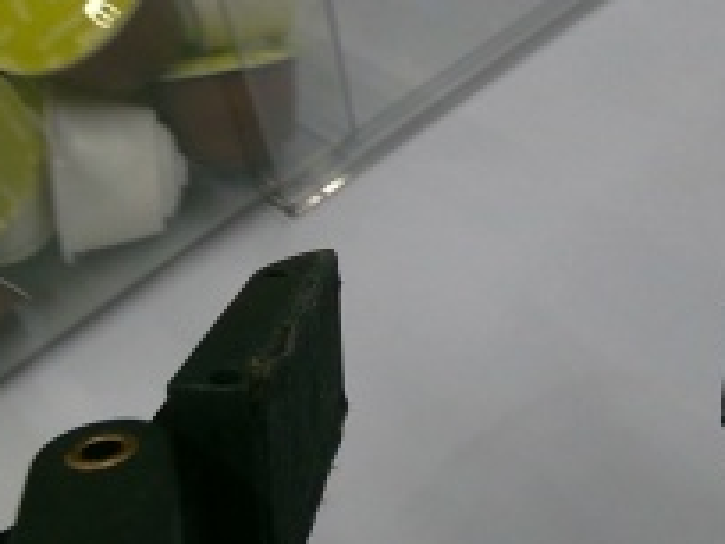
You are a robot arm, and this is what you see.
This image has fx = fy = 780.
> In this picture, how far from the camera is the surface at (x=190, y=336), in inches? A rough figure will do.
Roughly 9 inches
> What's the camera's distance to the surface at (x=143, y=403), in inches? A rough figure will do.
Roughly 9 inches
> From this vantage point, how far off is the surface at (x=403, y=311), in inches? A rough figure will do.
Roughly 9 inches
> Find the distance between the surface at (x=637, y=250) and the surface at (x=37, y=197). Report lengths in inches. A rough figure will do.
Roughly 7 inches
